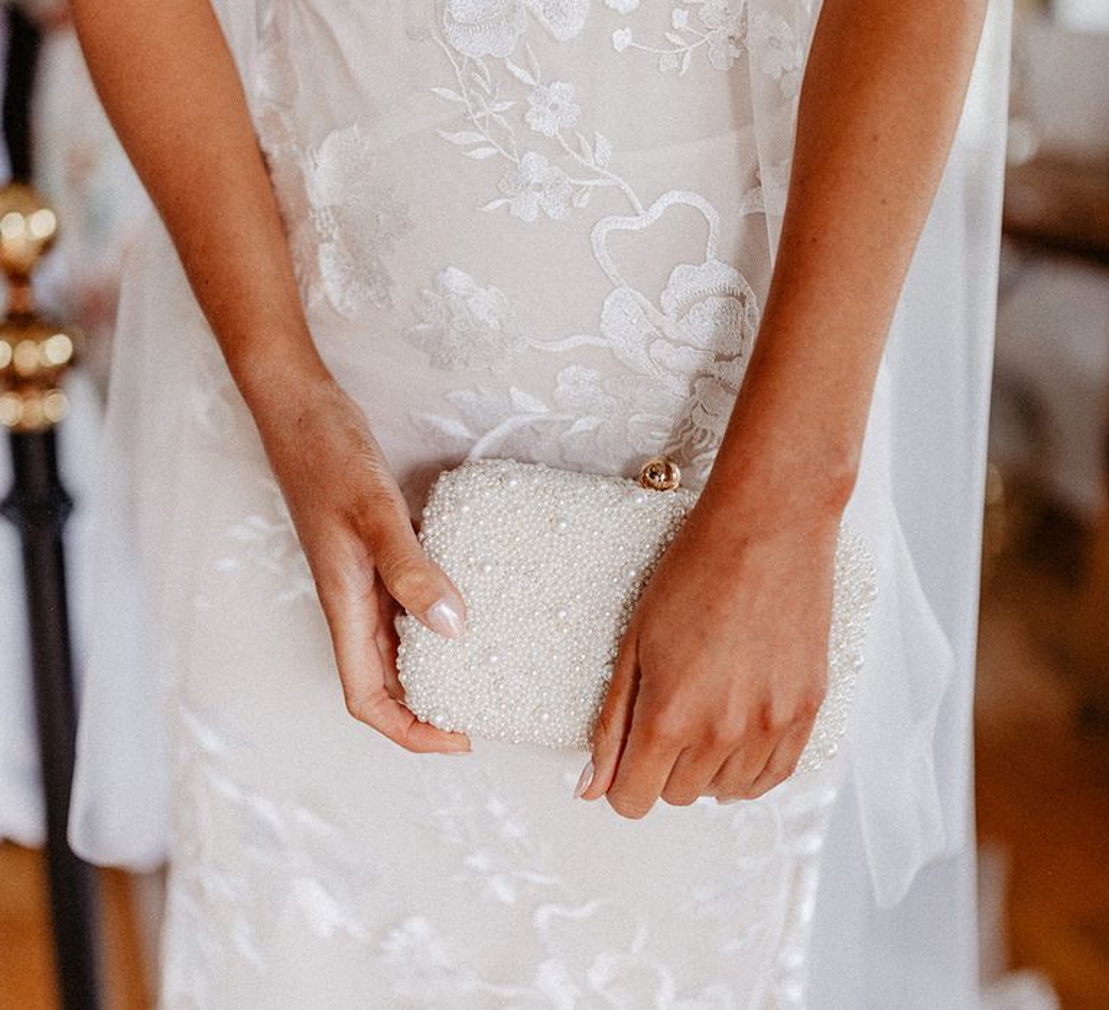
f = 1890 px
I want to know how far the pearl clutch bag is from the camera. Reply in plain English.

The depth is 69.4 cm.

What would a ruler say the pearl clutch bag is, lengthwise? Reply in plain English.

17.0 cm or so.

